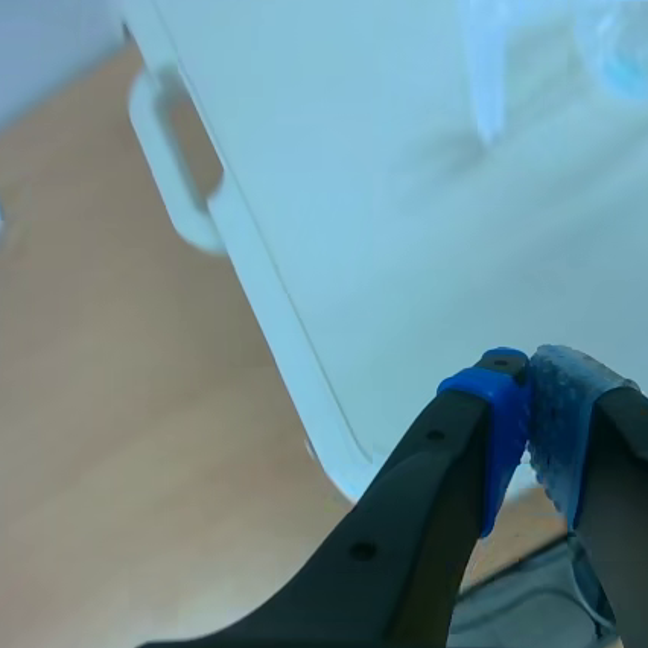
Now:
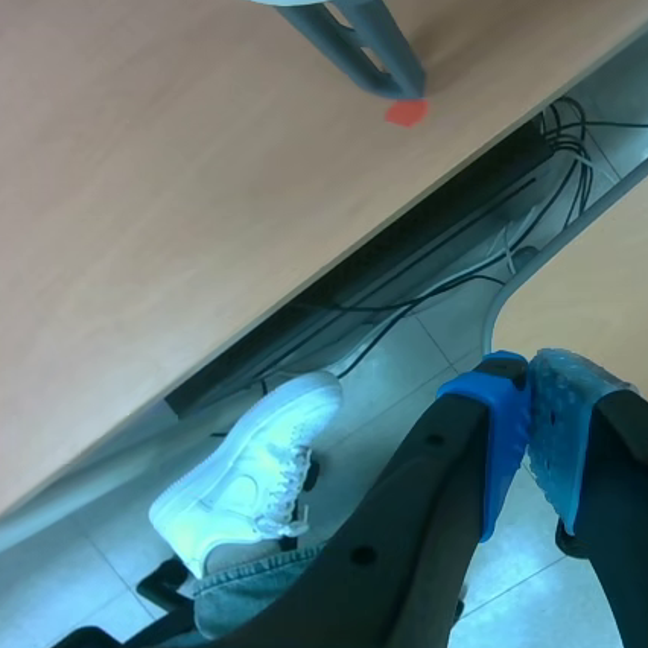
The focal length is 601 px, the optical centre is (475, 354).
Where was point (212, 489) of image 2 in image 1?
out of view
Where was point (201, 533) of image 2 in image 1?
out of view
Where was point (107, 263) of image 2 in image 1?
[225, 586]
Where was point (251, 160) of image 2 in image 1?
hidden
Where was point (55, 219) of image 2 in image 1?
[195, 542]
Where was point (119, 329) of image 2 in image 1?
hidden
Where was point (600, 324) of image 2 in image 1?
out of view
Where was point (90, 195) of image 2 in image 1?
[228, 527]
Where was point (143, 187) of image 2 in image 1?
[271, 528]
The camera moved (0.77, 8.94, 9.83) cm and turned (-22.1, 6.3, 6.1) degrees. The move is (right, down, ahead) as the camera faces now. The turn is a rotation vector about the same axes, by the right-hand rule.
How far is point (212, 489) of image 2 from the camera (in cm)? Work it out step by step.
Same point in image 1: out of view, so can't triangulate
Depth by eye ~ 69.3 cm
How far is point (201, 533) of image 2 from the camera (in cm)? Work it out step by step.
Same point in image 1: out of view, so can't triangulate
Depth by eye ~ 68.7 cm
